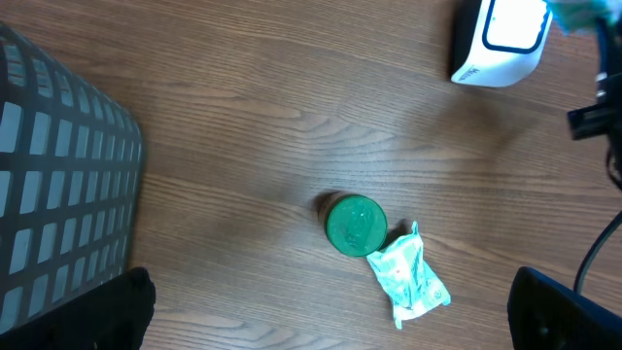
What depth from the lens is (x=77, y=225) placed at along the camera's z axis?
9.58 inches

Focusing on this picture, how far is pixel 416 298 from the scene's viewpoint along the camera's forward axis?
388mm

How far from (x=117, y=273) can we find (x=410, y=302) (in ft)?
1.124

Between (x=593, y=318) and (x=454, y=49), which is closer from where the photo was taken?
(x=593, y=318)

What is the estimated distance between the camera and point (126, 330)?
0.085 m

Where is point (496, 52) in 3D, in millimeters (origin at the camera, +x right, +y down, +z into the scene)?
(217, -146, 370)

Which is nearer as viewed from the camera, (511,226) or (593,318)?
(593,318)

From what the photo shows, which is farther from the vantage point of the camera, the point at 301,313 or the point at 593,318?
the point at 301,313

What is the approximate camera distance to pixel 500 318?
43.5 centimetres

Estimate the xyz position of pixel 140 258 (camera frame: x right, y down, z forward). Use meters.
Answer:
(-0.220, 0.105, 0.400)

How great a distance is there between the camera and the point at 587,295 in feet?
1.461

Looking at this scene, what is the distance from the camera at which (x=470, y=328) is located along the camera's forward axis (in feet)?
1.417

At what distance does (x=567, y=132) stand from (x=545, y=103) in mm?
52

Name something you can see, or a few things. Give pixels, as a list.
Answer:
- dark mesh basket [58, 185]

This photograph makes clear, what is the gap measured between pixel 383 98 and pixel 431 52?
0.309 feet

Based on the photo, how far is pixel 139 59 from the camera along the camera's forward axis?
0.401 m

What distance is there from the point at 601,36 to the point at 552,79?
18.0 centimetres

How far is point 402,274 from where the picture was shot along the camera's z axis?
1.282 feet
